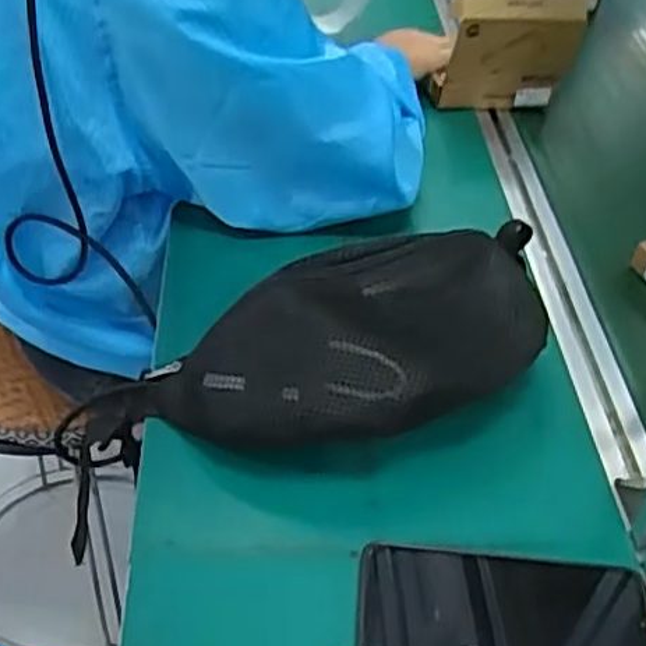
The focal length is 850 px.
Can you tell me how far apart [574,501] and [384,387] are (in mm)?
144

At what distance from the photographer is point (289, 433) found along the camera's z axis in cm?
51.4

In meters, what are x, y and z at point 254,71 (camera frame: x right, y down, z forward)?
(-0.046, -0.168, 0.608)

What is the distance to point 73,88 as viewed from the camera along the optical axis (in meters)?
0.613

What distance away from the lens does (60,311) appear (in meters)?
0.764

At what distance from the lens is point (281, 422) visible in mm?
512

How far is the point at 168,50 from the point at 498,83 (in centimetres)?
47.4

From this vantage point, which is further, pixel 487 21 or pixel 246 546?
pixel 487 21

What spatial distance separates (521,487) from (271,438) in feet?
0.537

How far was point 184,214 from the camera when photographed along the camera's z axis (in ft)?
2.349

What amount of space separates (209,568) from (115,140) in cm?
32.4

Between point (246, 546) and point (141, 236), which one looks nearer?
point (246, 546)

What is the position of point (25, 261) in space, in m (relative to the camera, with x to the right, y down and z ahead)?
(-0.246, -0.048, 0.726)

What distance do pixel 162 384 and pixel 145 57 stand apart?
22.0 centimetres

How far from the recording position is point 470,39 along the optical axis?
2.971 ft

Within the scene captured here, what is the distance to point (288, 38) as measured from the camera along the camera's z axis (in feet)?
2.047

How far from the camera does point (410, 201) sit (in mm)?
725

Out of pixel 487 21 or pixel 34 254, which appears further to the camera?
pixel 487 21

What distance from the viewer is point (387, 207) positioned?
0.717 m

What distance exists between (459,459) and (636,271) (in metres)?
0.315

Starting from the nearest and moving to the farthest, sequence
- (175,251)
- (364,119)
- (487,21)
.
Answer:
(364,119) < (175,251) < (487,21)

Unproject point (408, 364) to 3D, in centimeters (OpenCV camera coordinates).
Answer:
(5.6, 2.8, 55.7)

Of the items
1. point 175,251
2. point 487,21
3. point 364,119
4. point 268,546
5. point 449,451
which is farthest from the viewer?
point 487,21
